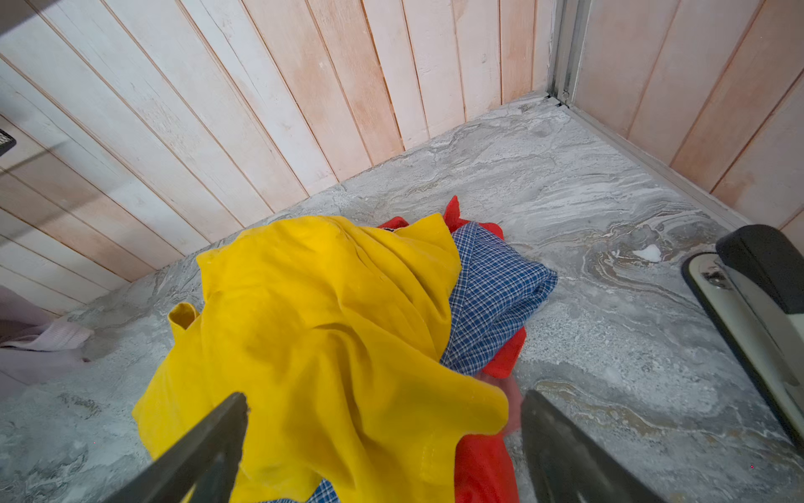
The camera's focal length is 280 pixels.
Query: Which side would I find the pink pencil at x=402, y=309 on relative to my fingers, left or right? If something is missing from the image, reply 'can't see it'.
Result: can't see it
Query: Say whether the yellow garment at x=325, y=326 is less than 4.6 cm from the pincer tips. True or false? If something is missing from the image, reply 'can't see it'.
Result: false
